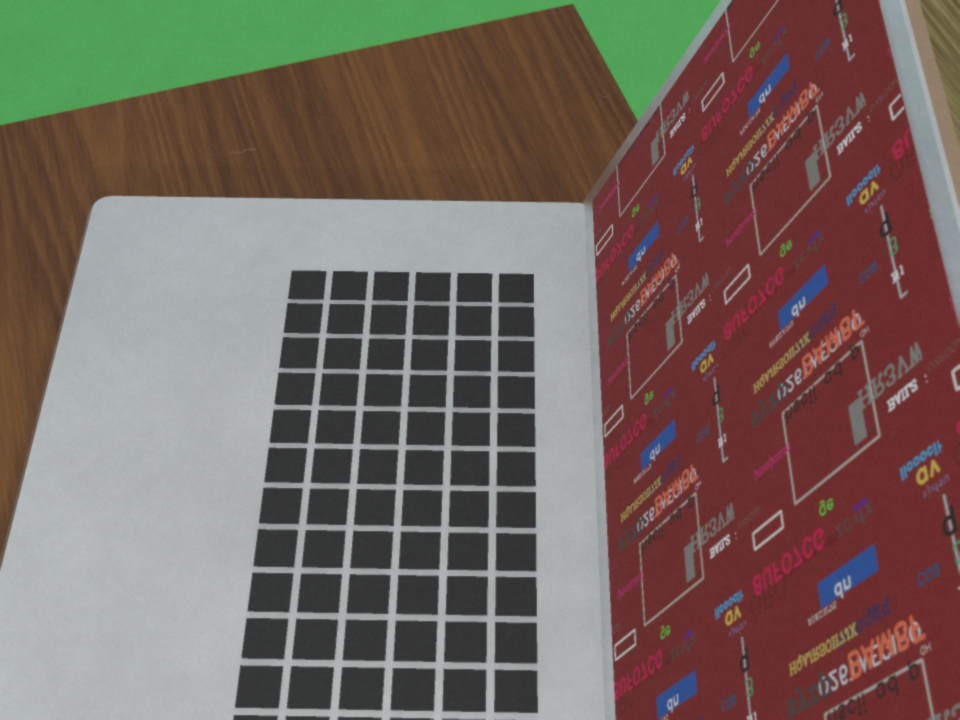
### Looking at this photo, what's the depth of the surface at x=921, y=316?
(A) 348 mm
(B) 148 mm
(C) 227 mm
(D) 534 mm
A

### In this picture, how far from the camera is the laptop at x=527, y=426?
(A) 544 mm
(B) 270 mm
A

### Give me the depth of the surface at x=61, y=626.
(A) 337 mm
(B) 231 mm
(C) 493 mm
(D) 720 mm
C

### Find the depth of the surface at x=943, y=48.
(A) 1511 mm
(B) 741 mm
B

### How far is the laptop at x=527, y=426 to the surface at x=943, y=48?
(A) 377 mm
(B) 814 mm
A

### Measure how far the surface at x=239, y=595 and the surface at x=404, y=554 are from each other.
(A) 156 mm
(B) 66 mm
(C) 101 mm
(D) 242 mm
B

